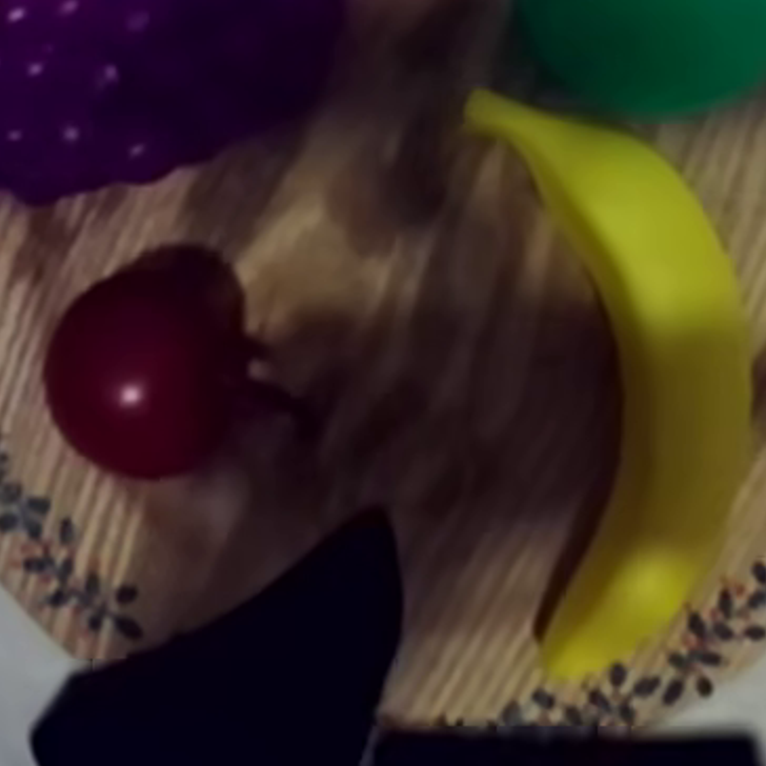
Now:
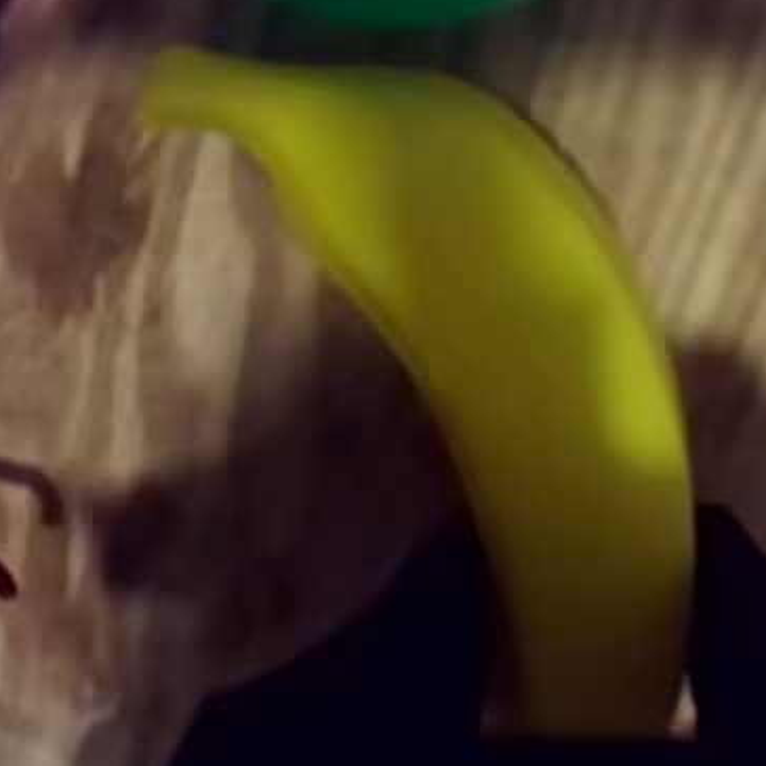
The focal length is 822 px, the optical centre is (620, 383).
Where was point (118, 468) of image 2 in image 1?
[387, 368]
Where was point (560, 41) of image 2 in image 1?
[705, 135]
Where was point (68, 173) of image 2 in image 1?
[386, 163]
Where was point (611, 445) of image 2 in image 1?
[739, 357]
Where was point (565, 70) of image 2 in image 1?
[707, 153]
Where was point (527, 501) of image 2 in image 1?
[689, 387]
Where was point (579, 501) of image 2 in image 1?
[719, 389]
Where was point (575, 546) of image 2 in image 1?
[714, 416]
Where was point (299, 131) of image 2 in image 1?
[579, 162]
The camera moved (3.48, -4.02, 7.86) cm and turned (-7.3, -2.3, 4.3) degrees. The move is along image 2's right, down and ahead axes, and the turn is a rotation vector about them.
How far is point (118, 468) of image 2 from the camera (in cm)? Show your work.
Same point in image 1: (387, 368)
Lens distortion: too large to triangulate
Estimated depth ≈ 12.2 cm
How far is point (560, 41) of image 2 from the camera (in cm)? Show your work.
Same point in image 1: (705, 135)
Lens distortion: too large to triangulate
Estimated depth ≈ 12.3 cm
